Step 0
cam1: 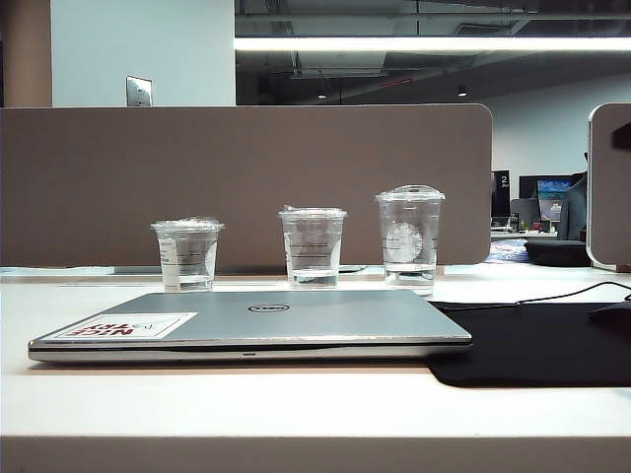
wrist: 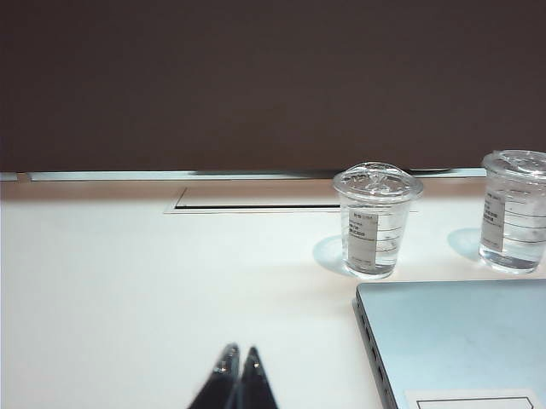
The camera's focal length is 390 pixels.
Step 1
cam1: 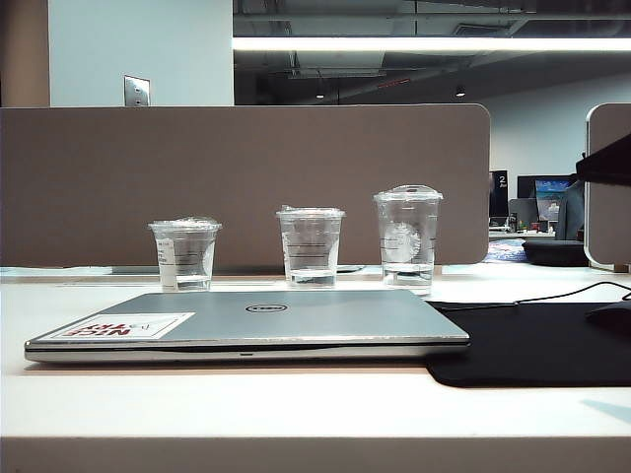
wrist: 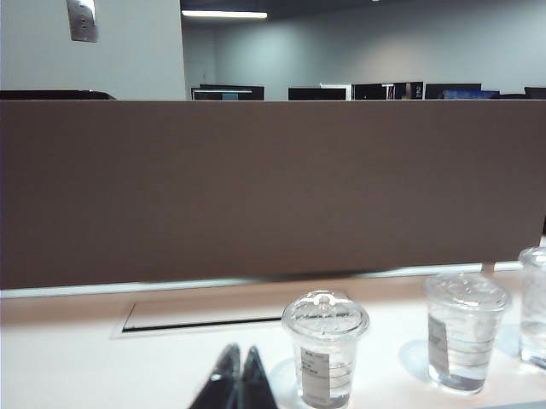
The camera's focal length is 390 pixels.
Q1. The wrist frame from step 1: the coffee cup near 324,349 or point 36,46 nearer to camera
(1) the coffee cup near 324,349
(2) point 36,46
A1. 1

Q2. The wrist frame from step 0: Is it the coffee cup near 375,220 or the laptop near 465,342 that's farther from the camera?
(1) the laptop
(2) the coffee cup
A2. 2

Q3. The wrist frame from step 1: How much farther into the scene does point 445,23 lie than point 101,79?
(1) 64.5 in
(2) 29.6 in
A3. 1

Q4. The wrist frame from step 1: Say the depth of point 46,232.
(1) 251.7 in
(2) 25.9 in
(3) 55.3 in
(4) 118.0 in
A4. 2

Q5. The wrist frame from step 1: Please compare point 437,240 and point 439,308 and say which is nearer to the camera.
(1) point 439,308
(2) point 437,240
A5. 1

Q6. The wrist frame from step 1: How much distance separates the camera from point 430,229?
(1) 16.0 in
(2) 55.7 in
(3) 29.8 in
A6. 3

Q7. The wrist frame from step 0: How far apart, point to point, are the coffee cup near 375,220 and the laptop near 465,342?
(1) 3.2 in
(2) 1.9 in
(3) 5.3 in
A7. 3

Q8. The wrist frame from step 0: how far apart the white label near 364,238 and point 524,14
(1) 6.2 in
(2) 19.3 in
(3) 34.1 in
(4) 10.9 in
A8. 2

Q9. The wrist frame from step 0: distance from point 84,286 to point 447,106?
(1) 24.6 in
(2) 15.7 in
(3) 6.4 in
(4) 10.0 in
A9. 1

